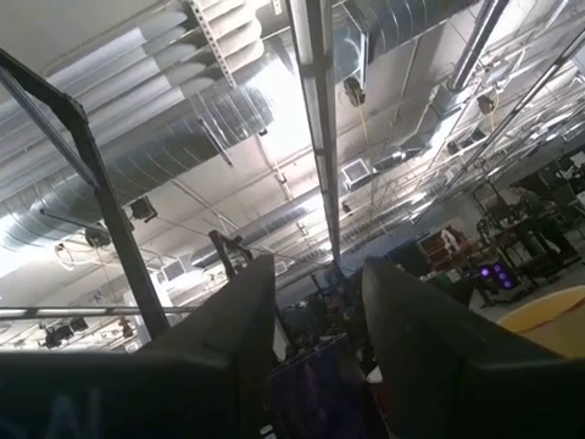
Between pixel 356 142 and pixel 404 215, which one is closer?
pixel 356 142

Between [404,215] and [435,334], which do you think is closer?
[435,334]

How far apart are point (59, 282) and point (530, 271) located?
4766 mm

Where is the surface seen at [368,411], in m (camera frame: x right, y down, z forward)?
(0.062, 0.158, 0.325)

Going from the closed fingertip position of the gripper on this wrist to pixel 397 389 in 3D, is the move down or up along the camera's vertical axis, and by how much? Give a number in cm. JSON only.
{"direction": "down", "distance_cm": 1.8}

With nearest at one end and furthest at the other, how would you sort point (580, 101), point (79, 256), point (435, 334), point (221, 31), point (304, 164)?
point (435, 334) < point (221, 31) < point (79, 256) < point (304, 164) < point (580, 101)

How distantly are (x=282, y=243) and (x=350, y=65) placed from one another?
2.761m

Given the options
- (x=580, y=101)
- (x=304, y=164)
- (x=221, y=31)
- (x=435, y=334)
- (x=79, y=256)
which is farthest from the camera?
(x=580, y=101)

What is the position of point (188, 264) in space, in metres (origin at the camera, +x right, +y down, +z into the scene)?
(-1.166, 0.495, 4.364)

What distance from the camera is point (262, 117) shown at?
81.82 inches

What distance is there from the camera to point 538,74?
13.250 ft

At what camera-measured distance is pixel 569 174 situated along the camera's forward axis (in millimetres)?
4372

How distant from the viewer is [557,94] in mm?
4431

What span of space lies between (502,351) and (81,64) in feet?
6.462

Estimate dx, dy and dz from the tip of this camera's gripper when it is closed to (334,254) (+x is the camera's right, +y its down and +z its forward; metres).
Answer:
(0.474, 0.381, 4.466)

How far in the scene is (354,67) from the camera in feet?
7.241

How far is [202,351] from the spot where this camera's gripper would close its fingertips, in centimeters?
5.5

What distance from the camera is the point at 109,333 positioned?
445.7cm

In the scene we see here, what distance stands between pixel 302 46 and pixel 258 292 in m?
1.609

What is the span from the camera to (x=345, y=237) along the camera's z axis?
4761 mm

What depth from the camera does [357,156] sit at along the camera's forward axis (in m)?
4.351

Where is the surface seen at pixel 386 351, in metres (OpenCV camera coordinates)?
(0.021, 0.030, 0.090)

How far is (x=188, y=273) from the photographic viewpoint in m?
4.423

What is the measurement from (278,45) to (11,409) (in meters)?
2.166

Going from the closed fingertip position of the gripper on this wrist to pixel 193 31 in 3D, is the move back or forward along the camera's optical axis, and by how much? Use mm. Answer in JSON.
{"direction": "forward", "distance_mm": 1587}

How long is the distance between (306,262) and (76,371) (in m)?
4.604

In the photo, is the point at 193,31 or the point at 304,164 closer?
the point at 193,31
